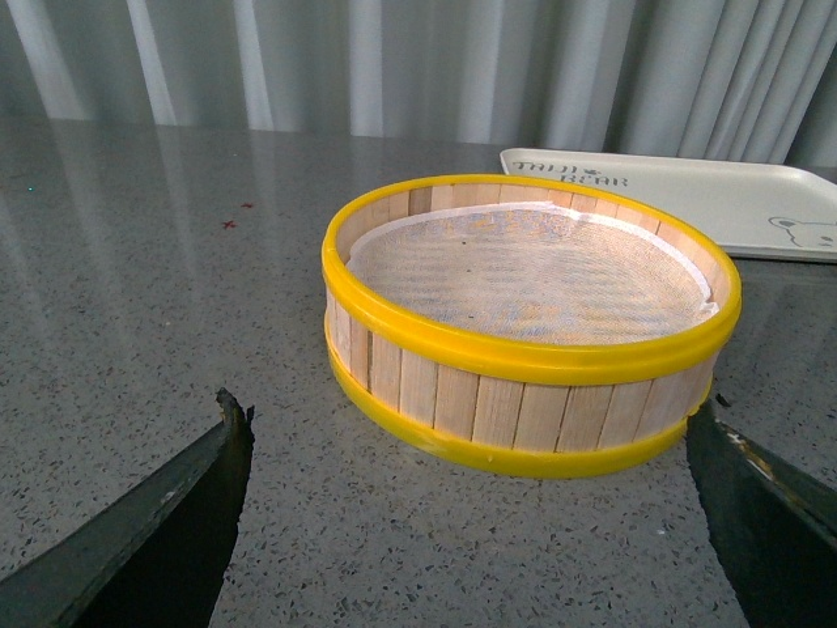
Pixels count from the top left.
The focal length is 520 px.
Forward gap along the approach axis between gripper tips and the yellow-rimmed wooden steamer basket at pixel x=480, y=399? 90 mm
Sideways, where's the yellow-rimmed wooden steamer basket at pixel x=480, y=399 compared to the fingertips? 17 mm right
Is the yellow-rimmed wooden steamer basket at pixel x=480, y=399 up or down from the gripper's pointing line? down
